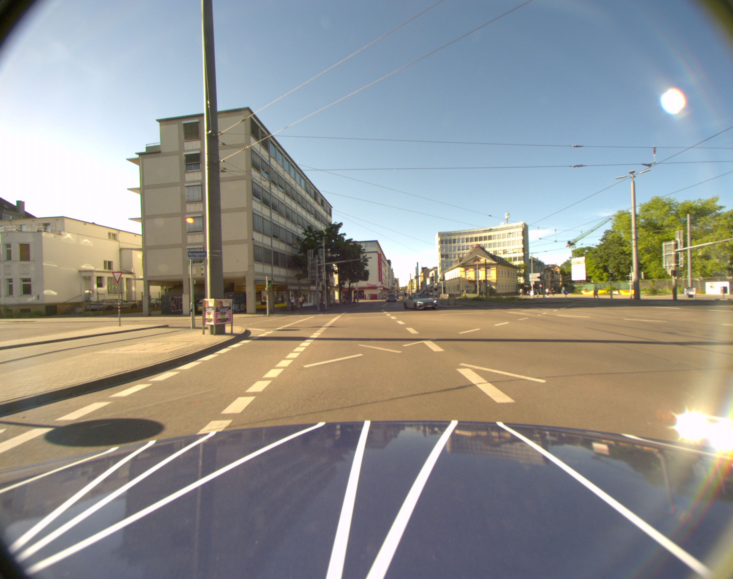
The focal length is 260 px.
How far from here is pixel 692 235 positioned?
55.1 metres

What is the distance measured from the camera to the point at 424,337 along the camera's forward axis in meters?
9.34

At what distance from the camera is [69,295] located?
2991 cm

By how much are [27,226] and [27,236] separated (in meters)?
5.32

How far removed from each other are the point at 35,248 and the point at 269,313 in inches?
1128

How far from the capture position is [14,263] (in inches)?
1082

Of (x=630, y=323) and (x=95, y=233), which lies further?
(x=95, y=233)

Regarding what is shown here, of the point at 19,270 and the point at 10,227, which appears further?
the point at 10,227

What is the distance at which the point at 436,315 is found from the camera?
59.0ft

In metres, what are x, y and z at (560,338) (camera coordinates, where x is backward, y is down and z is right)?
(-8.53, 1.53, 6.37)

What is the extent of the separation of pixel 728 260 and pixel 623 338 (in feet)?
270

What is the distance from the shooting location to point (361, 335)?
9885mm

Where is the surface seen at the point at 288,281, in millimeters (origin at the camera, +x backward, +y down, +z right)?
(-31668, -1396, -9812)

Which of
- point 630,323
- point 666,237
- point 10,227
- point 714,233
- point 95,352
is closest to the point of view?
point 95,352

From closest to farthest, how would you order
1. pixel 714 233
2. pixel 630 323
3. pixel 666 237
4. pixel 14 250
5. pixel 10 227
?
pixel 630 323 < pixel 14 250 < pixel 10 227 < pixel 714 233 < pixel 666 237

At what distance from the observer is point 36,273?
2800cm

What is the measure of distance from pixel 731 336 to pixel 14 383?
18478 mm

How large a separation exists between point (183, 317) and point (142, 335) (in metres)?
14.5

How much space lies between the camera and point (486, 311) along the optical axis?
800 inches

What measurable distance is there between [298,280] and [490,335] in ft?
95.7

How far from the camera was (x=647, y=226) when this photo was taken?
5955 centimetres

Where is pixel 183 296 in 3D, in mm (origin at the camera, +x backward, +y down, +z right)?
(-25324, 384, -18154)

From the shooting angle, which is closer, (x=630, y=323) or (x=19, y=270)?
(x=630, y=323)
